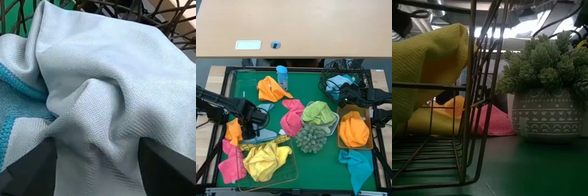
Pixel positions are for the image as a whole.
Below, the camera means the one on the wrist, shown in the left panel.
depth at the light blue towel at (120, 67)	115 millimeters
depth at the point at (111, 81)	115 millimeters
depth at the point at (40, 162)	77 millimeters
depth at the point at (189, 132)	117 millimeters
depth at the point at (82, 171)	111 millimeters
